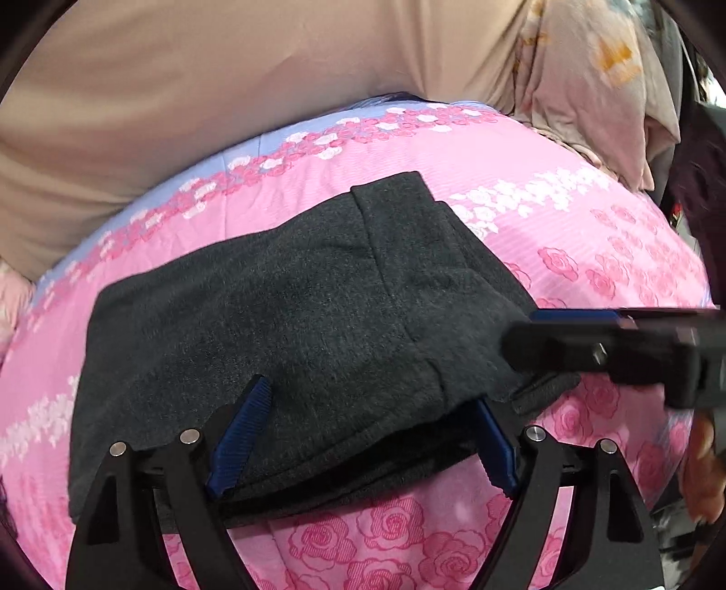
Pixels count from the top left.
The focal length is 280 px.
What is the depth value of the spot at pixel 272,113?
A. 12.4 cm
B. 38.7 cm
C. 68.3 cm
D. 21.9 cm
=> B
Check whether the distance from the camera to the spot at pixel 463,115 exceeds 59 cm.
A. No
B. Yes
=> A
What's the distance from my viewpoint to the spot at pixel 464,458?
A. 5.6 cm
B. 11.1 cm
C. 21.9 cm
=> B
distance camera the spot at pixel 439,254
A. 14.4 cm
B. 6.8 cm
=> A
